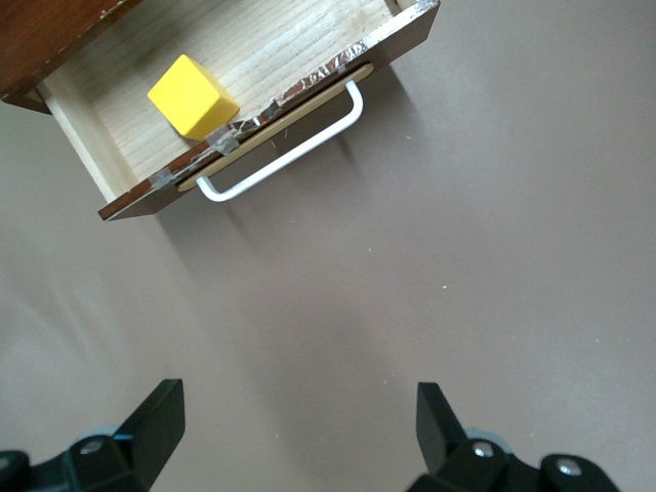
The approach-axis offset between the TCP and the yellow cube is 19.5 cm.
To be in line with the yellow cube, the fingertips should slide 10.9 cm to the left.
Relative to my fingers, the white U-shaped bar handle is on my right.
